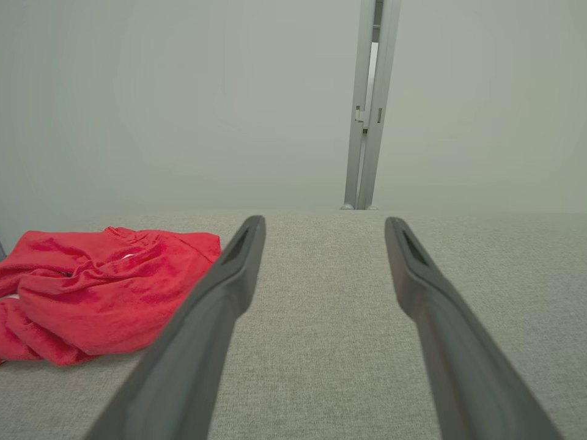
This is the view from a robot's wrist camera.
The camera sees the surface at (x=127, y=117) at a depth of 72 cm.
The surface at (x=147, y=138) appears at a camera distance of 74 cm.
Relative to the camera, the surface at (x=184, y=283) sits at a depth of 27 cm.
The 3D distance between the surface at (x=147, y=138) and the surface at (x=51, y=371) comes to 62 cm.
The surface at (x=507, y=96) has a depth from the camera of 68 cm.
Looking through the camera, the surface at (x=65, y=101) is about 70 cm away.
